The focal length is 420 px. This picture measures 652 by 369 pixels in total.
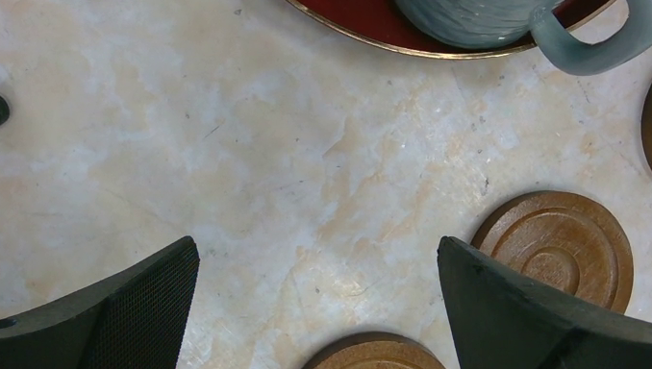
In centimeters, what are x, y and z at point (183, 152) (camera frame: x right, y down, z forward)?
(-7.9, -1.8, 23.0)

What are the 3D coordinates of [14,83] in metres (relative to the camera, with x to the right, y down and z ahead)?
(-0.165, -0.054, 0.215)

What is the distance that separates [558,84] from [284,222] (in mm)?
190

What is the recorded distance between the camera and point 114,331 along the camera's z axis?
0.278 ft

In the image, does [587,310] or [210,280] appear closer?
[587,310]

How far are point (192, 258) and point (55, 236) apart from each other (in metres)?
0.131

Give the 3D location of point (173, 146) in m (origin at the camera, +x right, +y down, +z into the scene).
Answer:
(-0.085, -0.021, 0.229)

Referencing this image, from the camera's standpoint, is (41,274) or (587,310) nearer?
(587,310)

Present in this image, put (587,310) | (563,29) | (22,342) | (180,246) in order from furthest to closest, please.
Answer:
(563,29) > (180,246) > (587,310) > (22,342)

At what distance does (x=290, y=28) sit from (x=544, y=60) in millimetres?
157

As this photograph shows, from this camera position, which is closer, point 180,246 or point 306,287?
point 180,246

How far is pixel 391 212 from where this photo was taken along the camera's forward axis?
248 millimetres

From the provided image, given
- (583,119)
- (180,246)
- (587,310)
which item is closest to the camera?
(587,310)

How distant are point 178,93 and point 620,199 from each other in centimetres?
28.2

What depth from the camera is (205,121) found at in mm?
231

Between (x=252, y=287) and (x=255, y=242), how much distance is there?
26mm

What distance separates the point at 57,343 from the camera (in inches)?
2.59

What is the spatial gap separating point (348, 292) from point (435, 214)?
0.070 meters

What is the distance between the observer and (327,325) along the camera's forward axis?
0.245 metres

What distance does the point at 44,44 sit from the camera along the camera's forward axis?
8.54 inches

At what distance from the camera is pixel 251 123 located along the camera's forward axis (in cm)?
23.4

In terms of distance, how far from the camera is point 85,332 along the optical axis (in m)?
0.074

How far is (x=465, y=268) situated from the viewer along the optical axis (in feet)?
0.402
